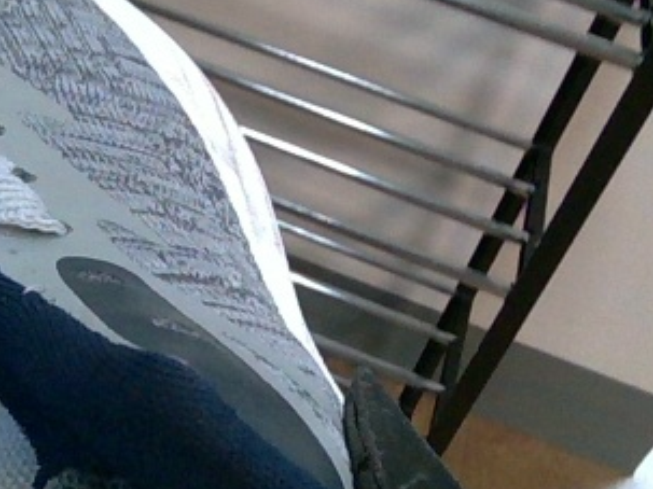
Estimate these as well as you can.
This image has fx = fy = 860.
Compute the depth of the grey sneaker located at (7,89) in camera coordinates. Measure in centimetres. 13.0 centimetres
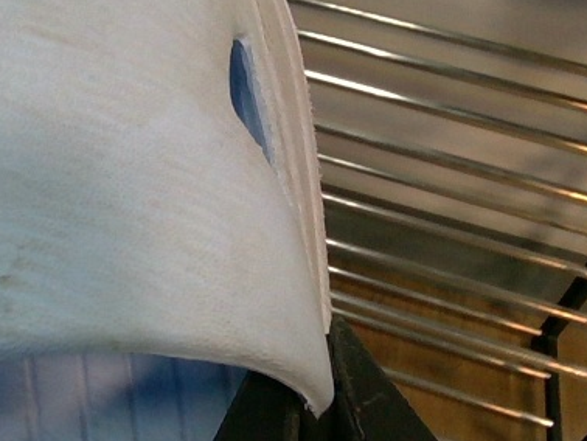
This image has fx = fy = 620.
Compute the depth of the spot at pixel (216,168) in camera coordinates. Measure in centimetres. 7.3 centimetres
